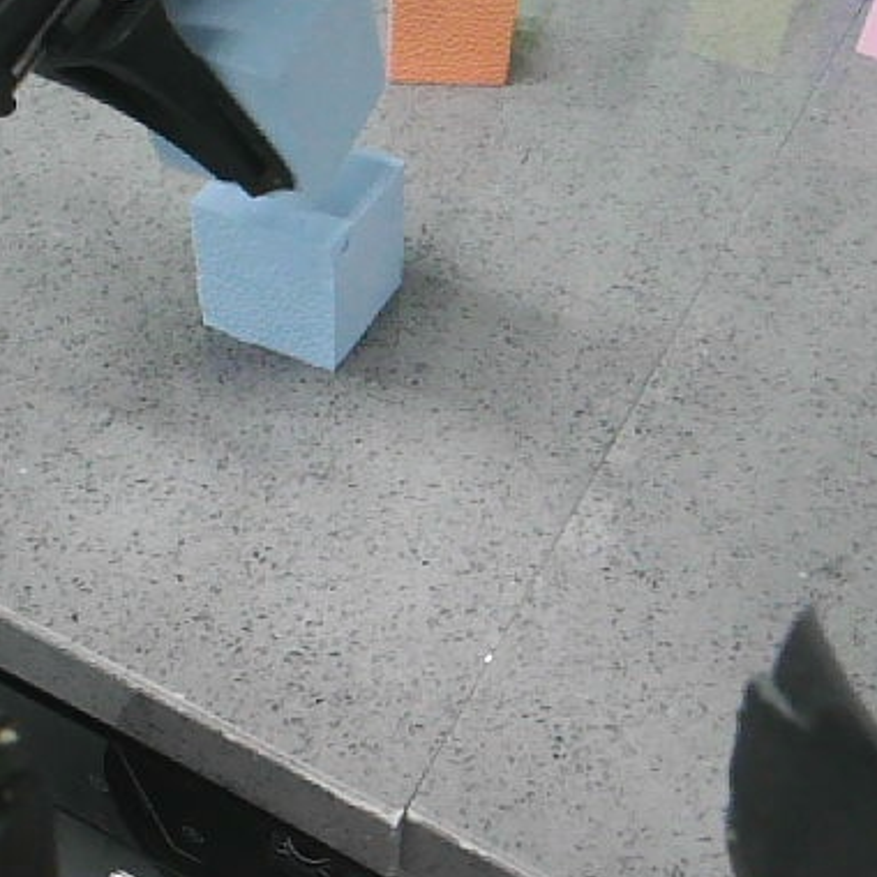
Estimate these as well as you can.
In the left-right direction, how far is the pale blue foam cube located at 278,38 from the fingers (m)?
From here, 0.029 metres left.
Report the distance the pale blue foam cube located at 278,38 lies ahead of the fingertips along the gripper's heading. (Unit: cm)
I'd say 26.1 centimetres.
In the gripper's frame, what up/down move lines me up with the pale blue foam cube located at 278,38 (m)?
Move the gripper 0.072 metres up.
